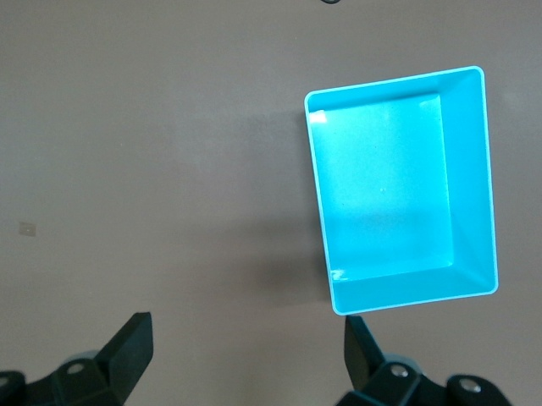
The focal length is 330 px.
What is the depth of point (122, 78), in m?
0.53
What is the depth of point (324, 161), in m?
0.54
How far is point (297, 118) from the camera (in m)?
0.54
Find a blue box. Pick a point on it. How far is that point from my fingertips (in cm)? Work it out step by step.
Where the fingertips would meet: pixel (251, 323), depth ≈ 16.4 cm
Blue box: pixel (472, 178), depth ≈ 48.0 cm
Forward = object depth - fingertip depth = 48.0 - 16.4 = 31.6 cm
Right of the fingertips ≈ 30.5 cm
Down from the fingertips ≈ -9.9 cm
Straight-line distance = sqrt(forward^2 + right^2 + down^2) = sqrt(31.6^2 + 30.5^2 + (-9.9)^2) = 45.0 cm
